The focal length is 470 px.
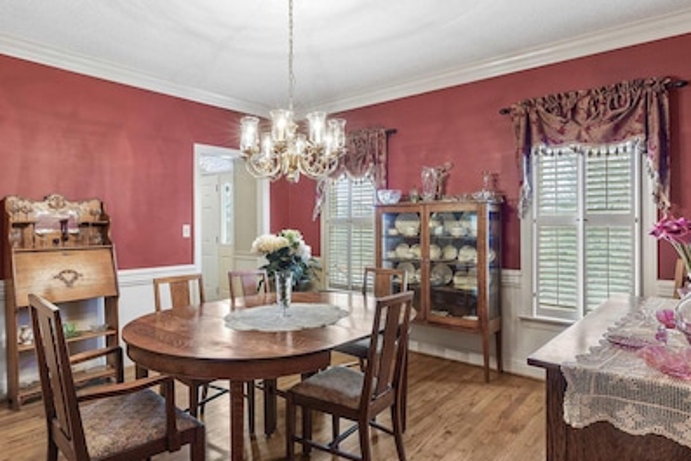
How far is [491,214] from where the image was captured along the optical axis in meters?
4.09

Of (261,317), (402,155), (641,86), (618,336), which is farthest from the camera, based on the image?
(402,155)

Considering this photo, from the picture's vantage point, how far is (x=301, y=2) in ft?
9.31

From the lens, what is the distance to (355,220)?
511cm

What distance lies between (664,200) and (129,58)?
4.06 metres

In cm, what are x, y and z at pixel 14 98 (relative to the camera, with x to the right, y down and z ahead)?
(-247, -99, 307)

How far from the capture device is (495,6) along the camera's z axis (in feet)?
10.2

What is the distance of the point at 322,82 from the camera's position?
15.0 feet

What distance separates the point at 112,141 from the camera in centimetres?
372

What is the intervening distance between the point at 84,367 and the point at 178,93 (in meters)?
2.62

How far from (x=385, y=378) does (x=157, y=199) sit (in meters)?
2.84

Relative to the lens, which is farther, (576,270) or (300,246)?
(576,270)

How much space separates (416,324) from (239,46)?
116 inches

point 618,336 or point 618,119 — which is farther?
point 618,119

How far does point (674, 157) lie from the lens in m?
3.63

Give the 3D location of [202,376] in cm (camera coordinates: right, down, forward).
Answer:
(-59, 59, 182)

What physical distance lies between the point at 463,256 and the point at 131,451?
3116mm

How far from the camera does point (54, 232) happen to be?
10.6 ft

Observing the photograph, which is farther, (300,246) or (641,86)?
(641,86)

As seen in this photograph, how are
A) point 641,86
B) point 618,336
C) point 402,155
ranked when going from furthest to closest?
point 402,155
point 641,86
point 618,336

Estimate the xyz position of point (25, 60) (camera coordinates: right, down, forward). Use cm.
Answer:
(-241, -129, 310)

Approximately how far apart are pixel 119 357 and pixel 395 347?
4.79 ft

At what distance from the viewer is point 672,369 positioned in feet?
4.91
